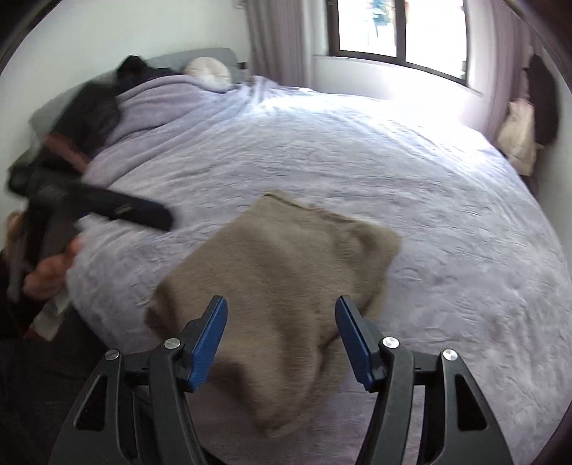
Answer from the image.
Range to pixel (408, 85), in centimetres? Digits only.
122.0
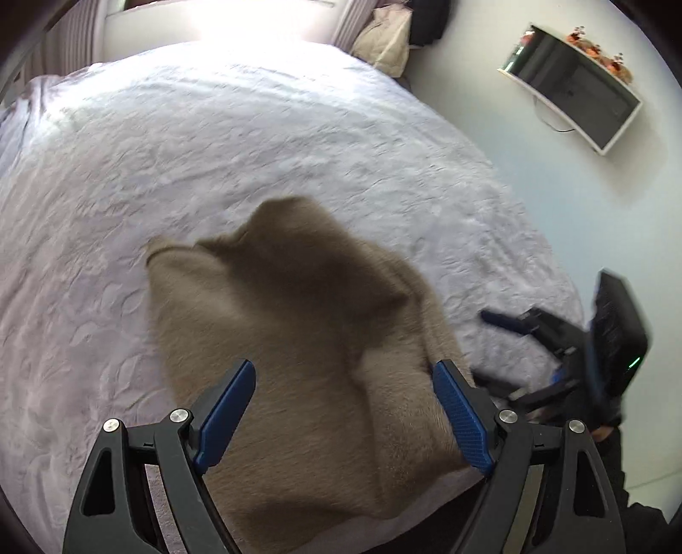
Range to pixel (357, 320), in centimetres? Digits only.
24.2
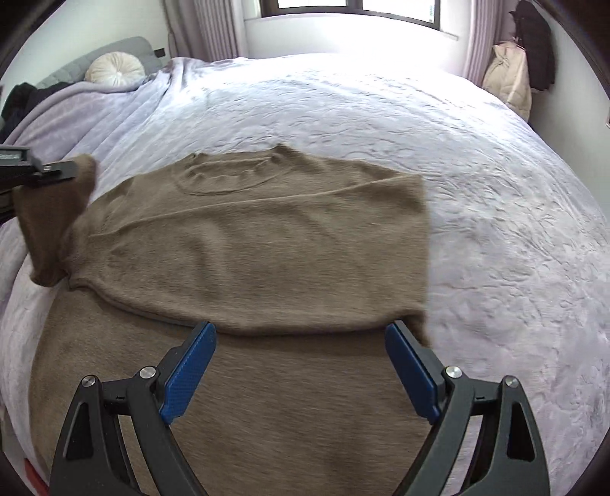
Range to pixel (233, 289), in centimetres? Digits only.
16.6
